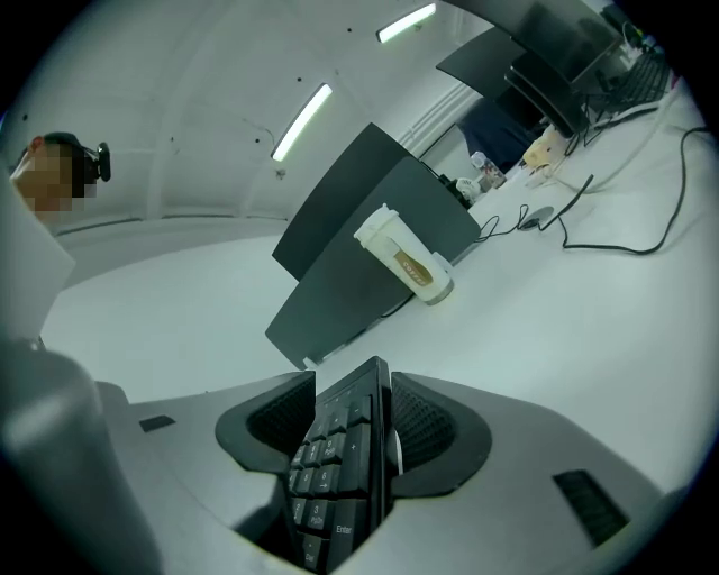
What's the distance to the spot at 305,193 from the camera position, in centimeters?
Approximately 342.7 centimeters
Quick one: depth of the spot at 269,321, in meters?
Approximately 1.687 meters
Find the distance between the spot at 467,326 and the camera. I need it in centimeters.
Approximately 17.6 centimeters
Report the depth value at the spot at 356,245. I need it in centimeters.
Approximately 41.3 centimeters
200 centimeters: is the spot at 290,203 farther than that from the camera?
Yes
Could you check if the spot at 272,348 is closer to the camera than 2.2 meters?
Yes
